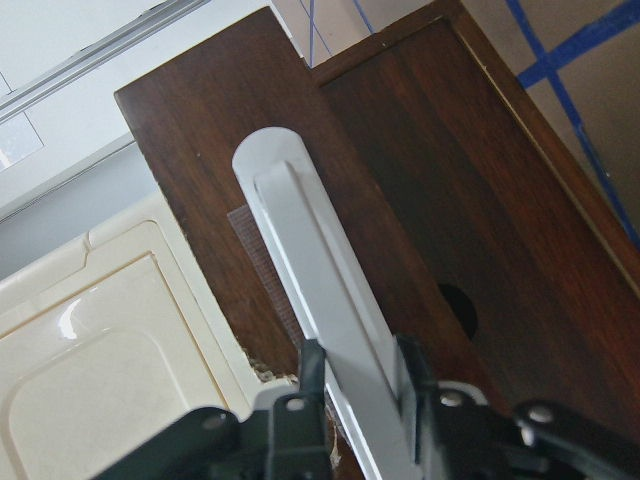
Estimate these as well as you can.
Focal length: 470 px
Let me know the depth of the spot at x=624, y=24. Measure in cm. Its depth is about 18.4cm.
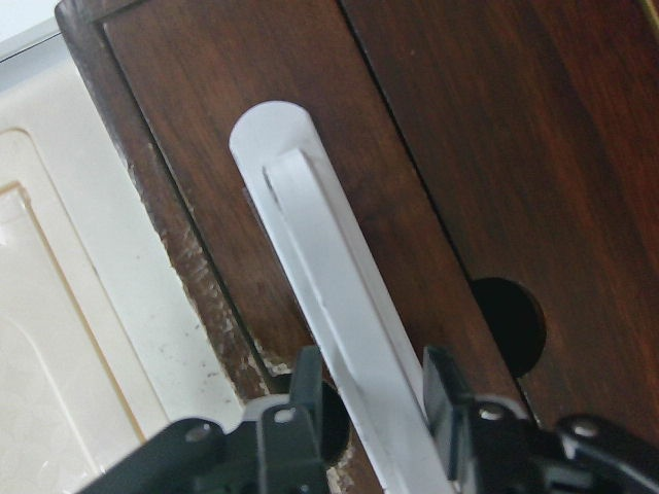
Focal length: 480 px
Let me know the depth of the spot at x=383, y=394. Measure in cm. Its depth is about 14.3cm.
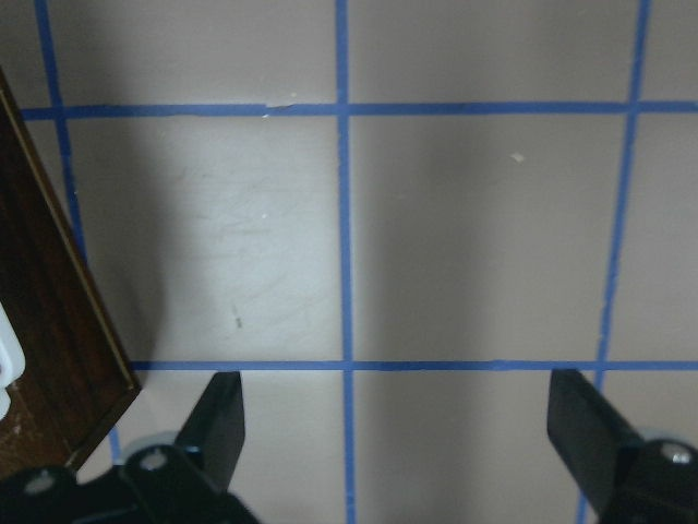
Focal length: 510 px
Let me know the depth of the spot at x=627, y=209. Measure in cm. Its depth is about 43.9cm.
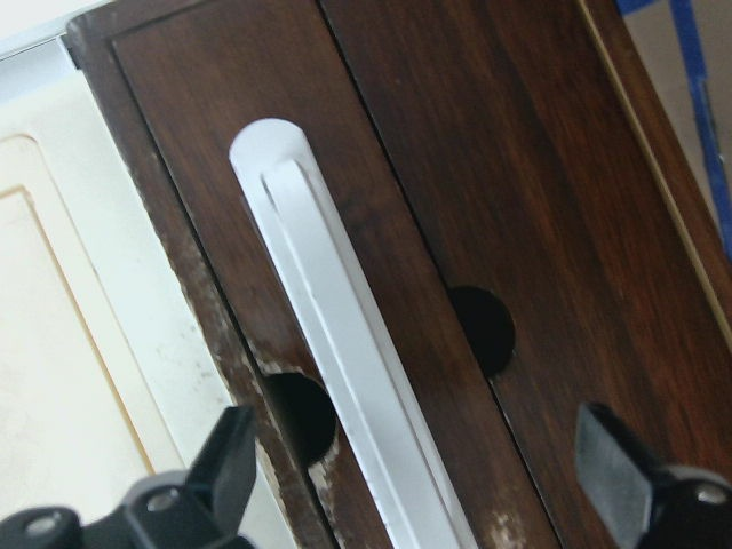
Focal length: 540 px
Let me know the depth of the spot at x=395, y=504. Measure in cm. Its depth is about 17.5cm.
